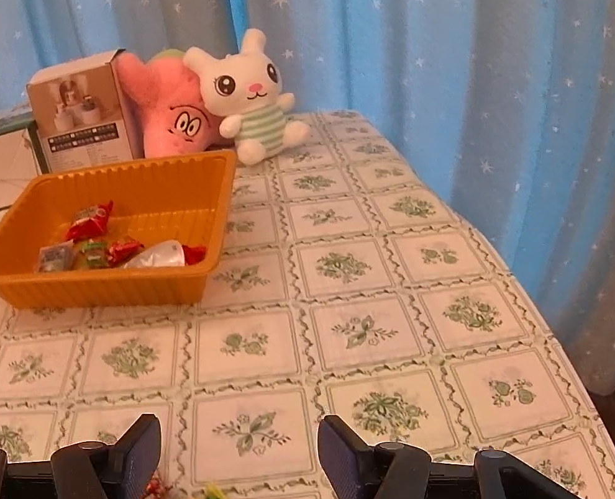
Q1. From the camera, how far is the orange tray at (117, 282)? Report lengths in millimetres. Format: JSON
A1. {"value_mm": 387}

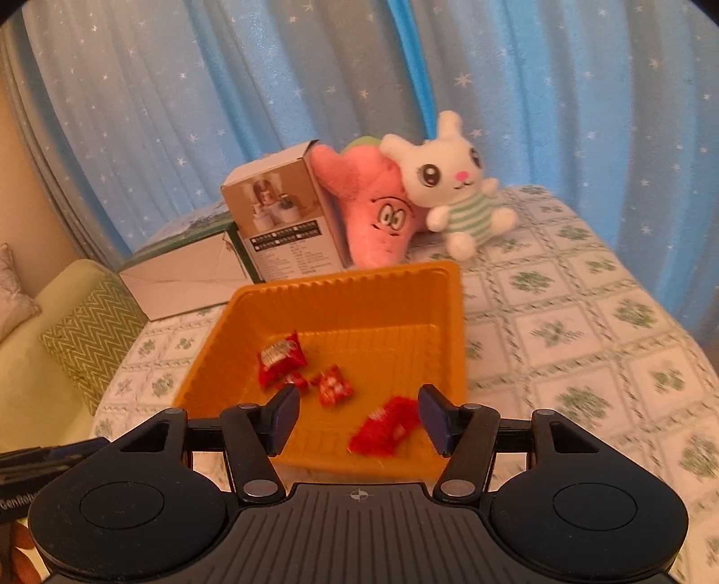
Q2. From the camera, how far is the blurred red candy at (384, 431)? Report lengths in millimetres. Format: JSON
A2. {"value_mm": 263}

